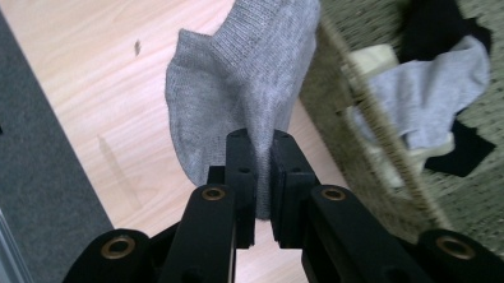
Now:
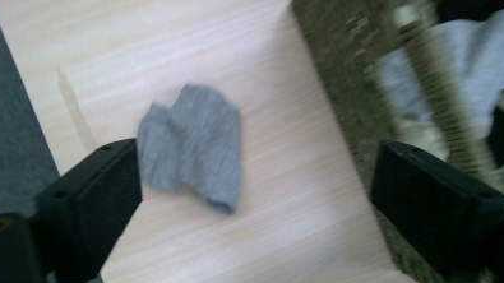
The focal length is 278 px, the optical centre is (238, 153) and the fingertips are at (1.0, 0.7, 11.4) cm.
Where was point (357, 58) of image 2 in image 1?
[331, 105]
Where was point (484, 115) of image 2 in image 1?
[444, 134]
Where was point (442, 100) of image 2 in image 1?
[389, 145]
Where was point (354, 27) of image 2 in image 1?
[324, 84]
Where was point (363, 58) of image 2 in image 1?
[334, 105]
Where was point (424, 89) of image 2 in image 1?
[377, 137]
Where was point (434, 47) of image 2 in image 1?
[376, 109]
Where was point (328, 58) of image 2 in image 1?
[311, 100]
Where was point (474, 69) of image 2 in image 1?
[428, 101]
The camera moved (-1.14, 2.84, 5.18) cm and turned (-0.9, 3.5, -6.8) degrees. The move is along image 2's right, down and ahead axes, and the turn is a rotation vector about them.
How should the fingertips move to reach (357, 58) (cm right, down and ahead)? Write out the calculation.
Same point in image 1: (331, 105)
Lens distortion: small
Without the rotation = (331, 105) rotated by (0.9, -3.5, 6.8) degrees = (318, 112)
Disparity in y = 112 - 58 = 54 px
Pixels from centre = 112 - 153 = -41 px
Depth = (focal length · move down - pixels from centre · move ahead) / disparity = (278 · 2.84 - (-41) · 5.18) / 54 = (789.52 - (-212.38)) / 54 = 1001.9 / 54 = 18.6 cm
Right of the camera = (x - centre x) · depth / focal length = (357 - 238) · 18.6 / 278 = 8.0 cm
Down from the camera = (y - centre y) · depth / focal length = (58 - 153) · 18.6 / 278 = -6.4 cm
From the fingertips = (right, down, depth) - fingertips = (8.0, -6.4, 18.6) - (1.0, 0.7, 11.4) = (7.0, -7.1, 7.2) cm
Is that point where the fingertips would close? no
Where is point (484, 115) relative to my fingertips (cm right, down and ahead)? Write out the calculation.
Same point in image 1: (444, 134)
Lens distortion: small
Without the rotation = (444, 134) rotated by (0.9, -3.5, 6.8) degrees = (420, 153)
Disparity in x = 420 - 484 = -64 px
Pixels from centre = 420 - 238 = 182 px
Depth = (focal length · move right - pixels from centre · move ahead) / disparity = (278 · (-1.14) - 182 · 5.18) / (-64) = (-316.92 - 942.76) / (-64) = -1259.68 / (-64) = 19.7 cm
Right of the camera ≈ 17.6 cm
Down from the camera ≈ -2.7 cm
From the fingertips = (right, down, depth) - fingertips = (17.6, -2.7, 19.7) - (1.0, 0.7, 11.4) = (16.6, -3.4, 8.3) cm
Is that point where the fingertips would close? no
